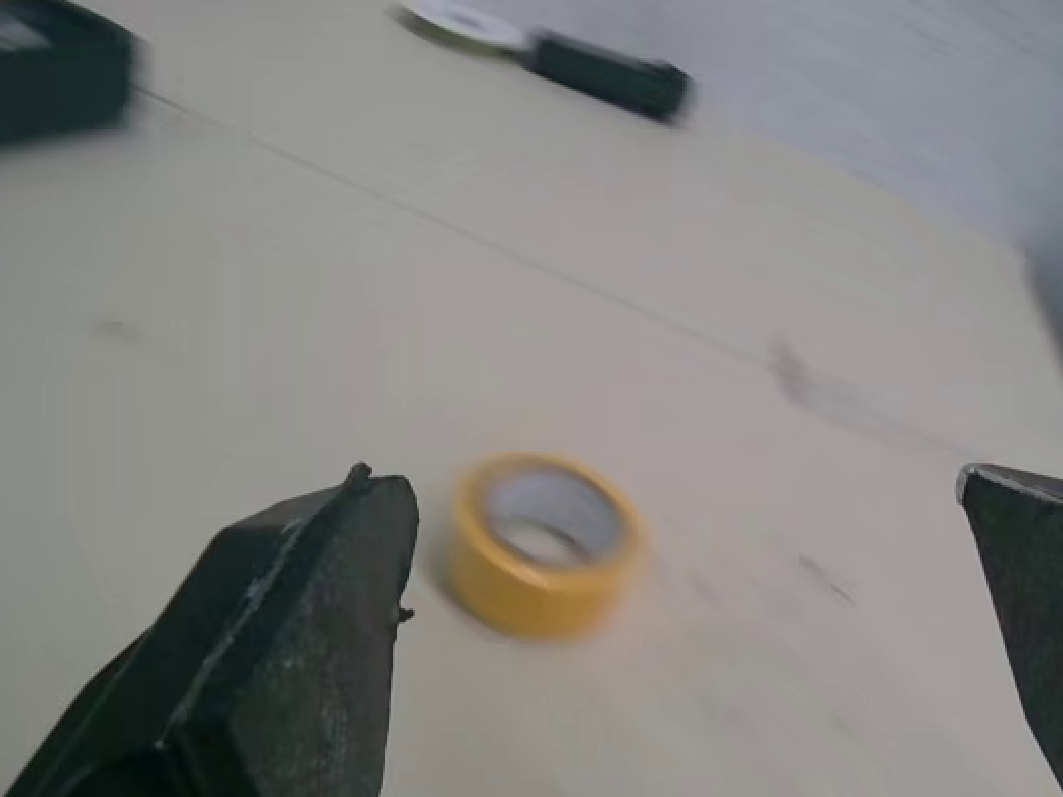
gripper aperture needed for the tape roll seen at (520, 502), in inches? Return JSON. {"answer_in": 1.9}
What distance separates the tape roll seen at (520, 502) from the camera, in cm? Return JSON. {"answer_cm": 22.2}
